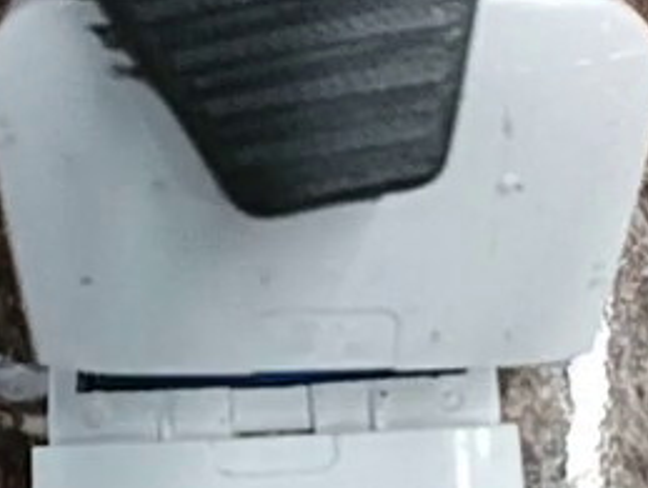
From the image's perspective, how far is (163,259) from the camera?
64mm

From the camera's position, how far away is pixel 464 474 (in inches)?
3.50

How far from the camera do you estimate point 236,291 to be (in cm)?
6.7

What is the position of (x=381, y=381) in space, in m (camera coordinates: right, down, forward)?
(0.006, 0.015, 0.093)

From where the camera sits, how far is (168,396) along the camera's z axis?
0.092m

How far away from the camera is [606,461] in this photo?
0.106 m

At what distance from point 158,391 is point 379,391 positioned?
2.4cm

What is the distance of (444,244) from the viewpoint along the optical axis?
67 millimetres

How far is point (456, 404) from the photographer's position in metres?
0.093

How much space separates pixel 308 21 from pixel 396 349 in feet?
0.099

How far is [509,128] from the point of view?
0.063m

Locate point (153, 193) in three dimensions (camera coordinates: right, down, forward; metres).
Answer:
(-0.012, -0.004, 0.061)

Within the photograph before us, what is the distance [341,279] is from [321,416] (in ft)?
0.094

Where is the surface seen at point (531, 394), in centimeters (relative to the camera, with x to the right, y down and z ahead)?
(2.7, 1.9, 10.9)

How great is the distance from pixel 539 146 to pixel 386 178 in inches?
0.60

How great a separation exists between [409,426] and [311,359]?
2.5 centimetres

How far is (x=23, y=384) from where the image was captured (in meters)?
0.108

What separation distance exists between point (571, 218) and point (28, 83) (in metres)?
0.043
